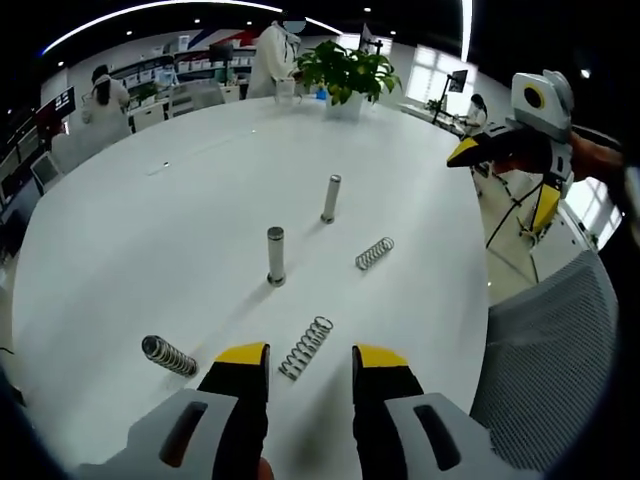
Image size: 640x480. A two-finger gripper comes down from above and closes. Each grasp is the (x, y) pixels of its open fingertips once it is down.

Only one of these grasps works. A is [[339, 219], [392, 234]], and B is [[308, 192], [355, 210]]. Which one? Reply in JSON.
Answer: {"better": "B", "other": "misses"}

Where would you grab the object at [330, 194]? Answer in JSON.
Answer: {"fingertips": [[306, 196], [355, 206]]}

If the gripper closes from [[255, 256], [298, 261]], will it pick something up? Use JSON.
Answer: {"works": true}

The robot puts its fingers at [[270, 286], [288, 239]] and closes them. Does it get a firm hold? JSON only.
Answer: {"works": true}

